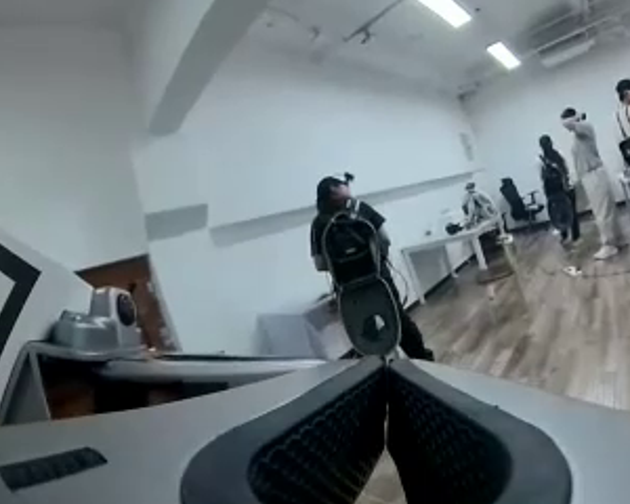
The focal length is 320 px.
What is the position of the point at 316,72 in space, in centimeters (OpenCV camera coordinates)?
(-5.0, -180.6, 291.6)

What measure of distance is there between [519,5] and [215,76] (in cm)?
386.2

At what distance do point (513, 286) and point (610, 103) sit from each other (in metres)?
3.58

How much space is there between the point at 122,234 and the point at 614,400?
9.020ft

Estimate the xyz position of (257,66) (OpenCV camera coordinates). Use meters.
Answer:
(-0.566, -1.594, 2.517)

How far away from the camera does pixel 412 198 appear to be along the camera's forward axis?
3.70 m

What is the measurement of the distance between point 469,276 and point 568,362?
251.4cm

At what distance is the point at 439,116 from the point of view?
14.482ft

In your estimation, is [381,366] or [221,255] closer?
[381,366]

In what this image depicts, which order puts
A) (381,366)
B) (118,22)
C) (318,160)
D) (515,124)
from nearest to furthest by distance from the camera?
(381,366)
(118,22)
(318,160)
(515,124)

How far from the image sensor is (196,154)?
85.16 inches

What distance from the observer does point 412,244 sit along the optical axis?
3454 millimetres

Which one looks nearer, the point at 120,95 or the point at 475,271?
the point at 120,95

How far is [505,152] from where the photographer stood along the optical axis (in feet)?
15.65

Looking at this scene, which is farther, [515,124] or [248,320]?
[515,124]

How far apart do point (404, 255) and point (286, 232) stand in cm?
149.0

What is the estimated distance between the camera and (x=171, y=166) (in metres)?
1.86

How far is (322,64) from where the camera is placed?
2982 mm

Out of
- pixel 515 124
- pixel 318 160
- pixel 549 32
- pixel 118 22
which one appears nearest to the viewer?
pixel 118 22

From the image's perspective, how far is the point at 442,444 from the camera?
0.08 m

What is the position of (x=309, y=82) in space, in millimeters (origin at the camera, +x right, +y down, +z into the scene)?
(-105, -1648, 2865)

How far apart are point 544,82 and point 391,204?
3.69 meters

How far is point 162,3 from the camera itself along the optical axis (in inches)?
49.82
